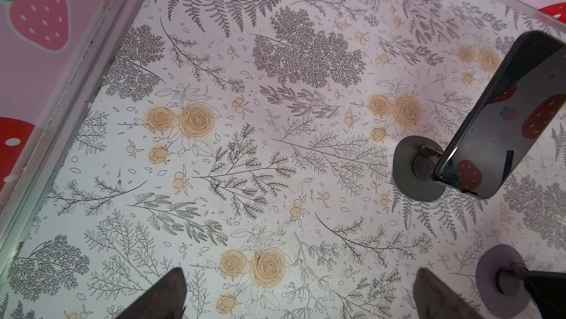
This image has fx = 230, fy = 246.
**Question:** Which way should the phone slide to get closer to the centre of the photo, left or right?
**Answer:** left

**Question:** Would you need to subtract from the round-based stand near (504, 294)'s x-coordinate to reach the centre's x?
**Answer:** yes

